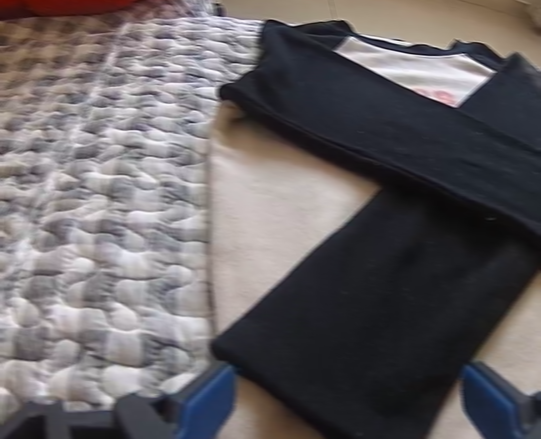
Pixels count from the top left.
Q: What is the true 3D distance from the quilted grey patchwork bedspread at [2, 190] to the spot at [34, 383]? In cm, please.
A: 14.6 cm
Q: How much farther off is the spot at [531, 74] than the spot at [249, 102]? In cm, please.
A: 12.0 cm
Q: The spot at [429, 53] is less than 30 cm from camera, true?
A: No
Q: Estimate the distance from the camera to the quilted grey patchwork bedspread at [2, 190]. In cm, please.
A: 27.0 cm
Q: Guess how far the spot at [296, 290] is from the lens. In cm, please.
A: 20.6 cm
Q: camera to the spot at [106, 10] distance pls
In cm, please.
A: 46.0 cm
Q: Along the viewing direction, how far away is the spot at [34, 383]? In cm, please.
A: 17.5 cm
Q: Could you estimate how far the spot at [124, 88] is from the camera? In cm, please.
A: 34.5 cm
